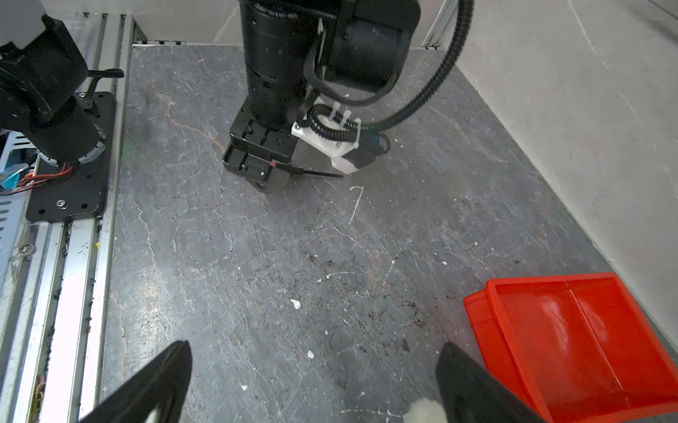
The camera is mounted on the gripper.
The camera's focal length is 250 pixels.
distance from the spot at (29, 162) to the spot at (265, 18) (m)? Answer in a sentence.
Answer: The estimated distance from the spot at (265, 18) to the spot at (29, 162) is 0.376 meters.
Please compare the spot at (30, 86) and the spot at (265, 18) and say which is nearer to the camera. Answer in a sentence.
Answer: Of the spot at (30, 86) and the spot at (265, 18), the one in front from the camera's view is the spot at (265, 18).
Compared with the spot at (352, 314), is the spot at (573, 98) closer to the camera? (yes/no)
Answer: No
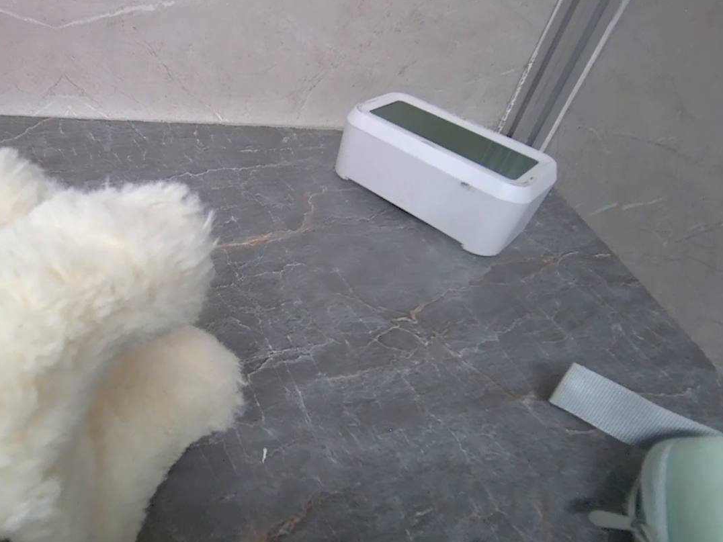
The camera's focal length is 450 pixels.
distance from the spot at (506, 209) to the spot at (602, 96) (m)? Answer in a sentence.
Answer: The estimated distance from the spot at (602, 96) to the spot at (506, 209) is 0.215 meters.
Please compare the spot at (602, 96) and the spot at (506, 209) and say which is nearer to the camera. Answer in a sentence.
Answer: Of the spot at (602, 96) and the spot at (506, 209), the one in front from the camera's view is the spot at (506, 209).
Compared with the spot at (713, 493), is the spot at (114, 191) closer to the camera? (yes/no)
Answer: Yes
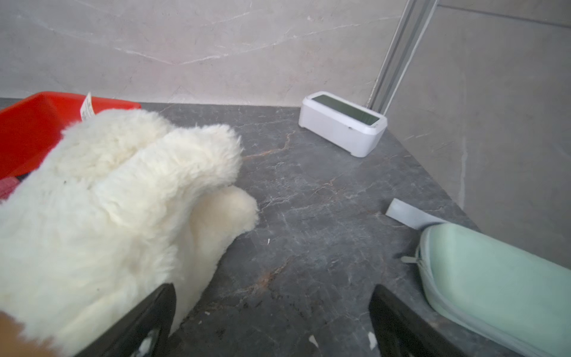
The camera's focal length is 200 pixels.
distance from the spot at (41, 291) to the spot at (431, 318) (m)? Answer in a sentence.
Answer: The estimated distance from the spot at (431, 318) to the spot at (41, 291) is 0.254 meters.
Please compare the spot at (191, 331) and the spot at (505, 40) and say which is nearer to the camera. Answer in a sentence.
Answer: Of the spot at (191, 331) and the spot at (505, 40), the one in front from the camera's view is the spot at (191, 331).
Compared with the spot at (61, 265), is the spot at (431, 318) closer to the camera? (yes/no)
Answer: No
